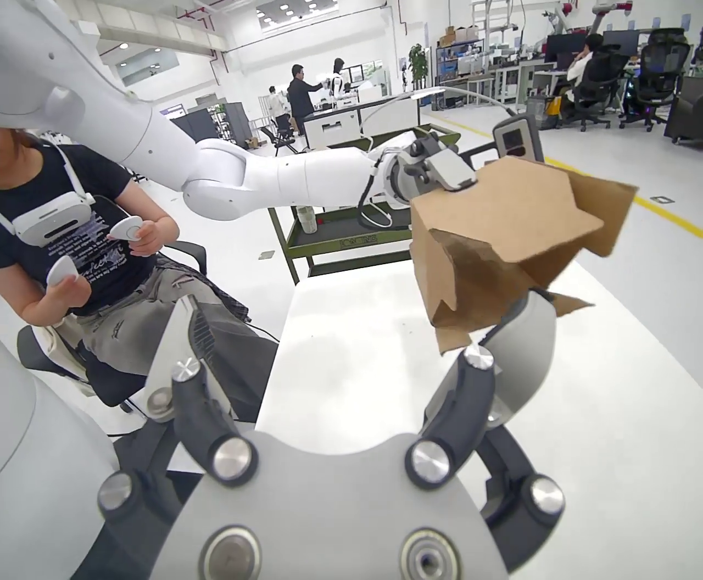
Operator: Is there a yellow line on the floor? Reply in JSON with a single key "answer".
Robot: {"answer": "yes"}
Operator: Guess how far the spot at (300, 162) is from the lens. Use centimetres. Leave out the unit.
Robot: 39.9
Operator: distance from the spot at (519, 440) to the carton seen at (494, 230)? Use centimetres. Leave out the unit.
Robot: 29.9
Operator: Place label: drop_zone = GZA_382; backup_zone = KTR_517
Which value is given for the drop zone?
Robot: The drop zone is GZA_382.
Operator: Tell me which of the spot at (342, 57) and the carton seen at (494, 230) sits nearer to the lens.
Robot: carton seen at (494, 230)
Operator: Give me the range from the camera to the spot at (70, 71). Use centimetres. Leave out the unit.
Robot: 24.6
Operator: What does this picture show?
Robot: In a bright lab, a white robot arm reaches towards an open cardboard box above a white table, with a gripper in the foreground and a seated person holding white controllers at the left.
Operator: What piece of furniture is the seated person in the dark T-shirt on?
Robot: The seated person in the dark T-shirt is on a chair.
